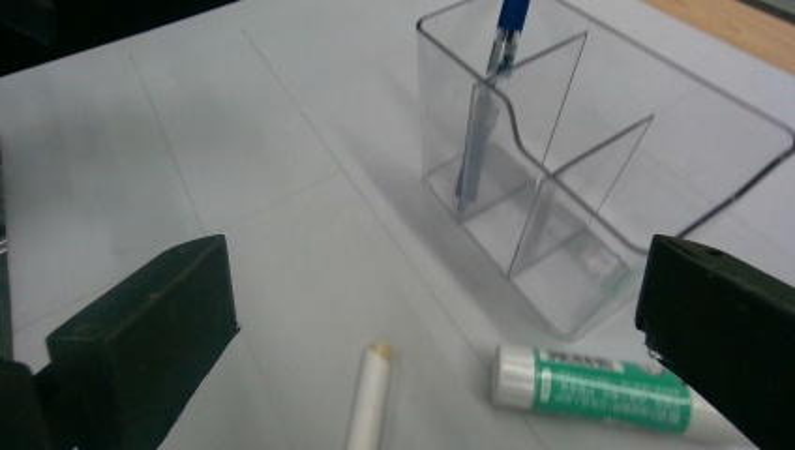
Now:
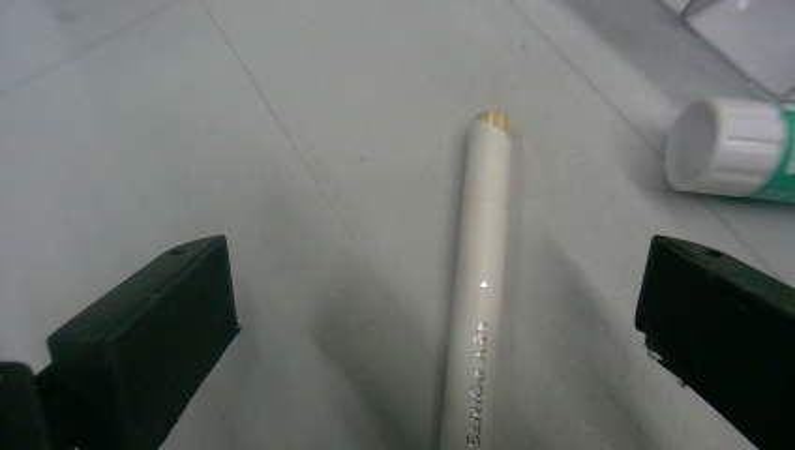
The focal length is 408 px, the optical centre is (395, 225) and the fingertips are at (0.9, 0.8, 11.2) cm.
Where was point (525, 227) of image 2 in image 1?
[398, 423]
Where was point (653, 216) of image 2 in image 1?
[483, 419]
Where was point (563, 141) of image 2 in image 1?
[429, 360]
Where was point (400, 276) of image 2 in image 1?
out of view
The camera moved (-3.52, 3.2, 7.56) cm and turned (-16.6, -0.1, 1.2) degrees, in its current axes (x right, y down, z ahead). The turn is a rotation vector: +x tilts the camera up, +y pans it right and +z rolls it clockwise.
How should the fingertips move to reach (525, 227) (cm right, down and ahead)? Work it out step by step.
In image 1: (398, 423)
Lens distortion: small
Corrected for the turn = (398, 423) rotated by (16.6, 0.1, -1.2) degrees = (401, 292)
Disparity in x = 401 - 525 = -124 px
Pixels from centre = 401 - 395 = 6 px
Depth = (focal length × move right - pixels from centre × move ahead) / disparity = (408 × (-3.52) - 6 × 7.56) / (-124) = (-1436.16 - 45.36) / (-124) = -1481.52 / (-124) = 11.9 cm
Right of the camera = (x - centre x) × depth / focal length = (525 - 395) × 11.9 / 408 = 3.8 cm
Down from the camera = (y - centre y) × depth / focal length = (227 - 225) × 11.9 / 408 = 0.1 cm
From the fingertips = (right, down, depth) - fingertips = (3.8, 0.1, 11.9) - (0.9, 0.8, 11.2) = (2.9, -0.7, 0.7) cm
Between the fingers? maybe
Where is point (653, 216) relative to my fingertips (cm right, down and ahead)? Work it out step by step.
In image 1: (483, 419)
Lens distortion: small
Corrected for the turn = (483, 419) rotated by (16.6, 0.1, -1.2) degrees = (479, 287)
Disparity in x = 479 - 653 = -174 px
Pixels from centre = 479 - 395 = 84 px
Depth = (focal length × move right - pixels from centre × move ahead) / disparity = (408 × (-3.52) - 84 × 7.56) / (-174) = (-1436.16 - 635.04) / (-174) = -2071.2 / (-174) = 11.9 cm
Right of the camera = (x - centre x) × depth / focal length = (653 - 395) × 11.9 / 408 = 7.5 cm
Down from the camera = (y - centre y) × depth / focal length = (216 - 225) × 11.9 / 408 = -0.3 cm
From the fingertips = (right, down, depth) - fingertips = (7.5, -0.3, 11.9) - (0.9, 0.8, 11.2) = (6.6, -1.1, 0.7) cm
Between the fingers? no
